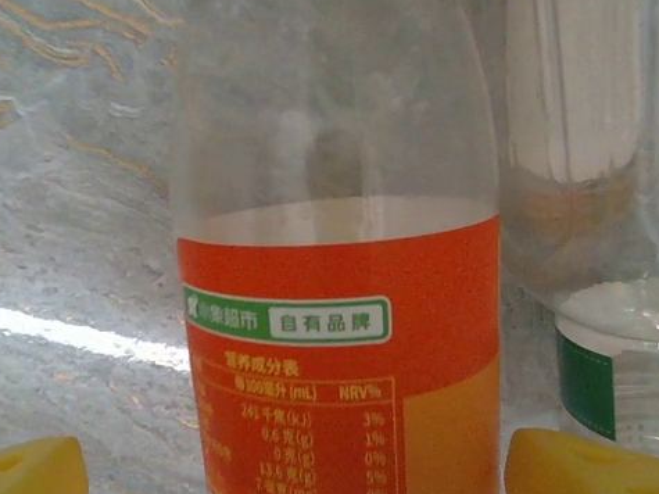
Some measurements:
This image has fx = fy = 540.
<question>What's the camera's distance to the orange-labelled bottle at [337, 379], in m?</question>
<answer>0.075 m</answer>
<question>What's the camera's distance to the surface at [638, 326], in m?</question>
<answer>0.105 m</answer>
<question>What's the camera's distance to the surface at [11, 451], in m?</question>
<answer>0.080 m</answer>
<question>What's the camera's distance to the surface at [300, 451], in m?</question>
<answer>0.078 m</answer>
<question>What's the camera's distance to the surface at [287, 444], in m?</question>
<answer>0.078 m</answer>
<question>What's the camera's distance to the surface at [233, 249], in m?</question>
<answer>0.077 m</answer>
